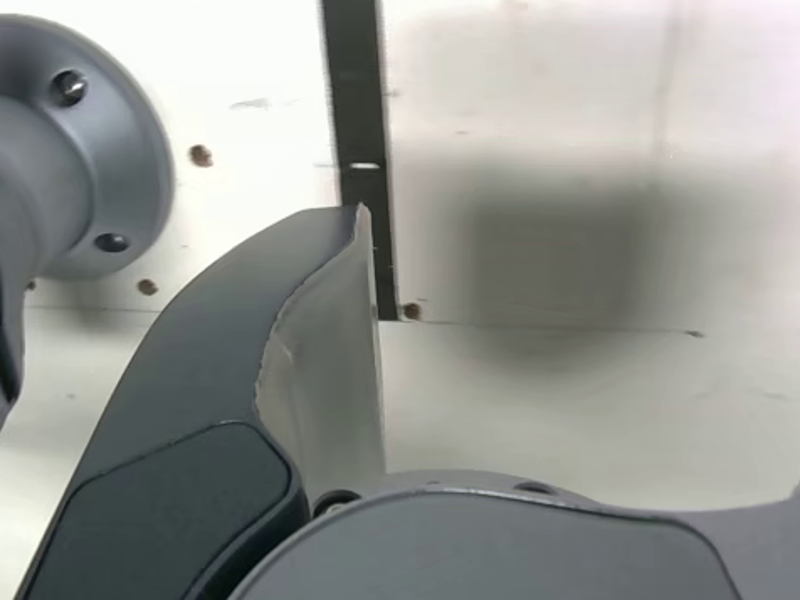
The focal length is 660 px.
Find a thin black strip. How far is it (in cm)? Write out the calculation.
Pixel: (353, 105)
Endpoints: (332, 121), (385, 117)
Apparent size = √((385 - 332)² + (121 - 117)²) = 53 px
Actual size ≈ 1.9 cm
Depth = focal length · actual size / apparent size = 660 · 1.9 / 53 = 23.7 cm
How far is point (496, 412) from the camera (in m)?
0.291
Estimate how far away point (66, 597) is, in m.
0.060
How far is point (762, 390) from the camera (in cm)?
26.4
